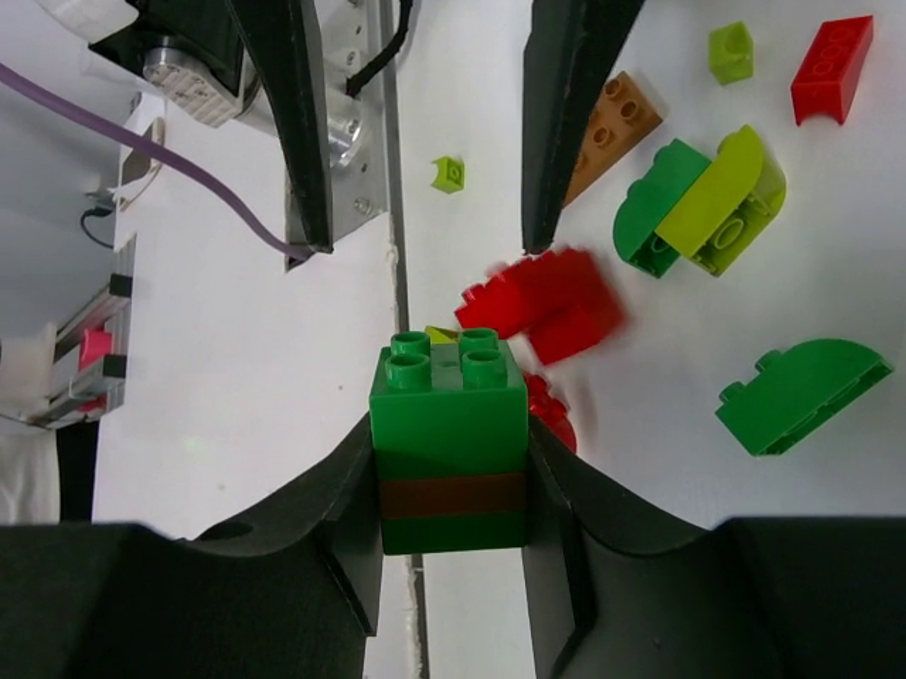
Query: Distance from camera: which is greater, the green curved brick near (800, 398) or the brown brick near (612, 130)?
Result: brown brick
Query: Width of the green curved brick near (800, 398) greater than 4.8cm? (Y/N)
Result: N
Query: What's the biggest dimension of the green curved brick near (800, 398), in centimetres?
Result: 4.6
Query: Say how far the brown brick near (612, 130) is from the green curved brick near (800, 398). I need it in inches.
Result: 5.8
